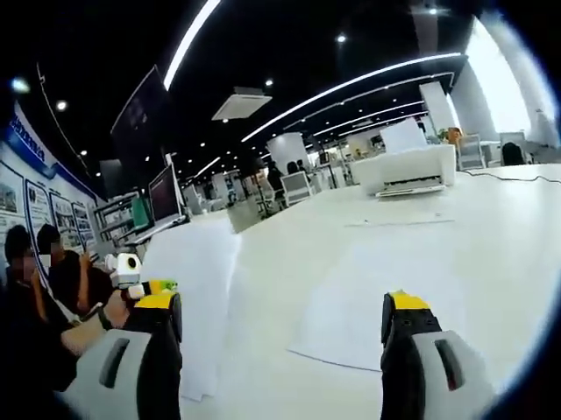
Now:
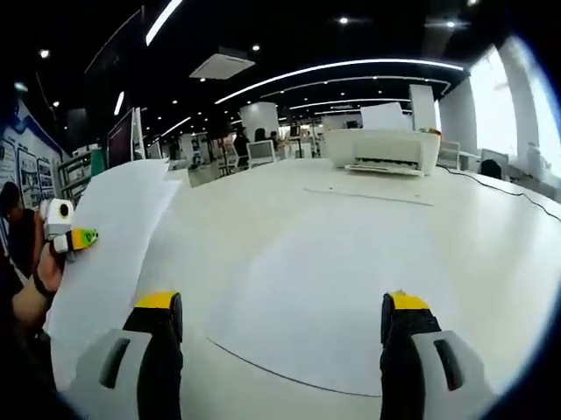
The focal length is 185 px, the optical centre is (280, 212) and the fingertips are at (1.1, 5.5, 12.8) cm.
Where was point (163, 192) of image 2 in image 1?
[232, 247]
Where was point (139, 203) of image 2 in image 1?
[216, 257]
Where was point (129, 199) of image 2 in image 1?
[204, 254]
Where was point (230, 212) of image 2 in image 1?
[285, 253]
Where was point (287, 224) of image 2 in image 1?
[336, 260]
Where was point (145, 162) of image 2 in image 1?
[209, 220]
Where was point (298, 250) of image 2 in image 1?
[347, 280]
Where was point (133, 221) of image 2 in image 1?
[213, 273]
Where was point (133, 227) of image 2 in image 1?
[214, 277]
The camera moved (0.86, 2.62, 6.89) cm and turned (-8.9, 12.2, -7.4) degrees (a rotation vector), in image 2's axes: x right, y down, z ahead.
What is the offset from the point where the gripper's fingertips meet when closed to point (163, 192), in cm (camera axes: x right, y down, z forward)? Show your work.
Match in image 1: (232, 247)
Lens distortion: too large to triangulate
Estimated depth ≈ 20.8 cm
Right of the camera ≈ -15.5 cm
Down from the camera ≈ -2.7 cm
From the fingertips = (right, down, depth) - fingertips = (-15.5, -2.7, 20.8) - (1.1, 5.5, 12.8) = (-16.6, -8.2, 8.0) cm
Between the fingers? no
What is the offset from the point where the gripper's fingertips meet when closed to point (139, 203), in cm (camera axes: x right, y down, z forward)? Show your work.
Match in image 1: (216, 257)
Lens distortion: too large to triangulate
Estimated depth ≈ 18.1 cm
Right of the camera ≈ -17.6 cm
Down from the camera ≈ -1.1 cm
From the fingertips = (right, down, depth) - fingertips = (-17.6, -1.1, 18.1) - (1.1, 5.5, 12.8) = (-18.7, -6.6, 5.3) cm
Between the fingers? no
